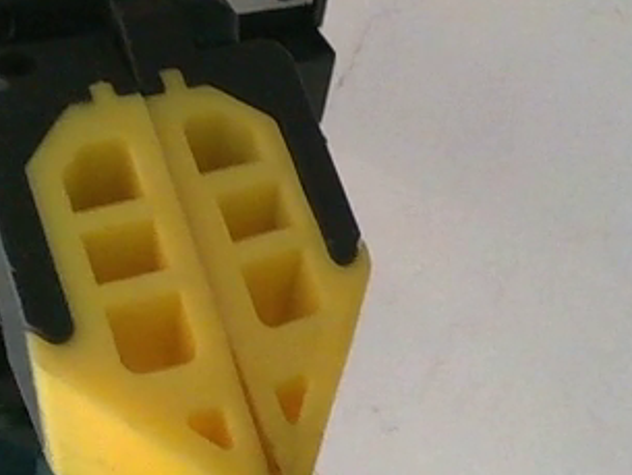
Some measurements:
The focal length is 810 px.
Point column 162, row 88 is at a depth of 11.9 centimeters.
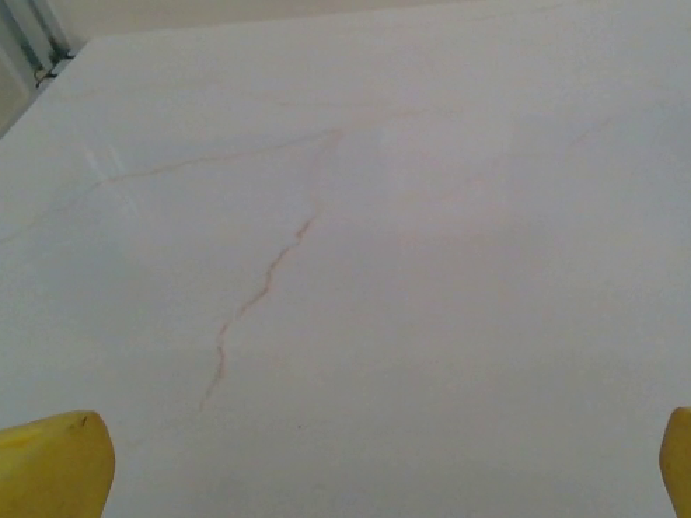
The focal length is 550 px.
Point column 238, row 168 is at a depth of 29.1 centimeters.
